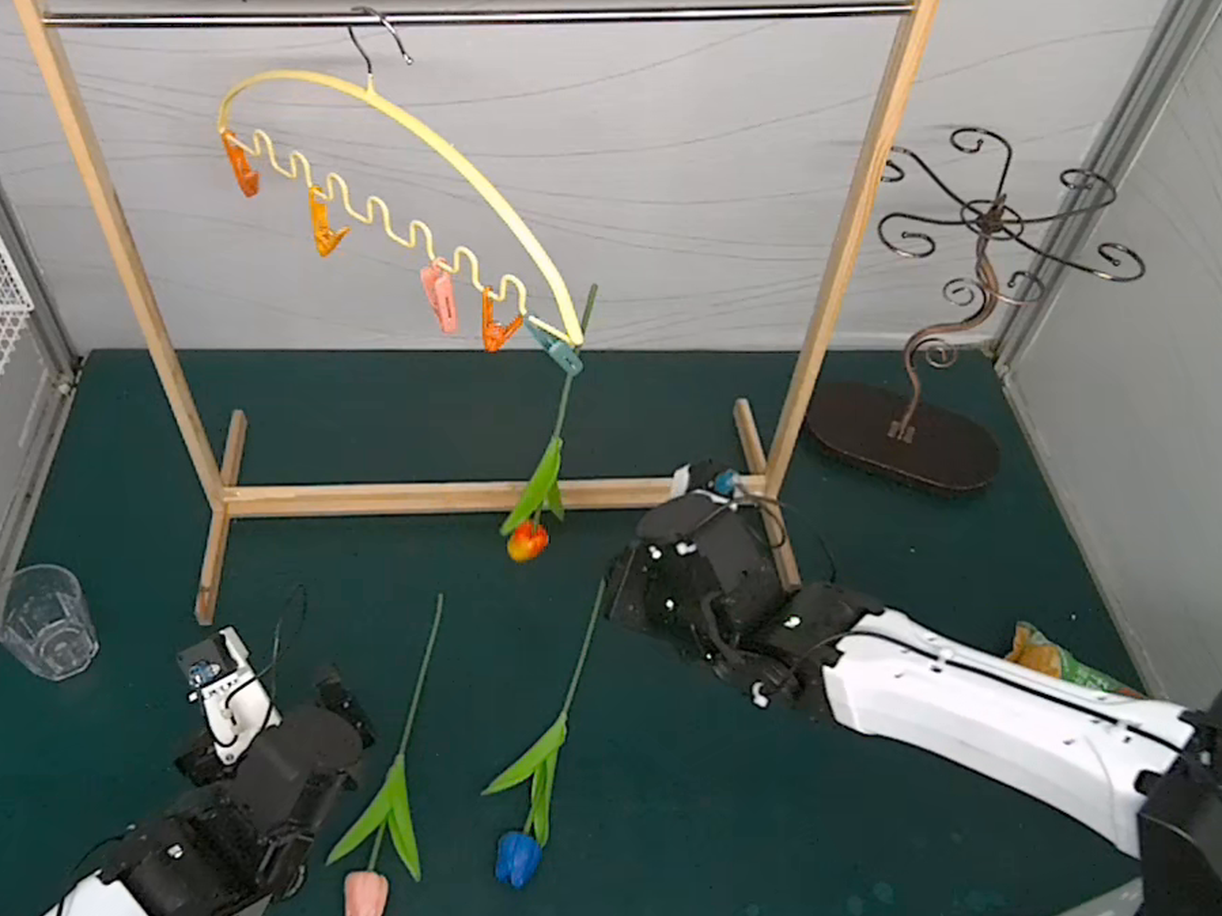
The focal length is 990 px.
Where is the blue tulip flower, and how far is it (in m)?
(519, 852), 0.825 m
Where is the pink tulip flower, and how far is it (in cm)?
(366, 893), 80.9 cm
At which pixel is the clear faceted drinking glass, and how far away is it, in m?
(49, 628), 0.984 m
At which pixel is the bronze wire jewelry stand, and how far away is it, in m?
(942, 447), 1.127 m
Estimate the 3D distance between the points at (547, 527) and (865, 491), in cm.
39.8
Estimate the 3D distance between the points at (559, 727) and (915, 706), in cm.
42.4
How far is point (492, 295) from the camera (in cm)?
77.5
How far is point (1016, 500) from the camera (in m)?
1.13
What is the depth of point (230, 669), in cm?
71.0
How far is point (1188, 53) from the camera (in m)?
0.95
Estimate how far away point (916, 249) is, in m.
0.87
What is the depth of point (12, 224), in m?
1.10
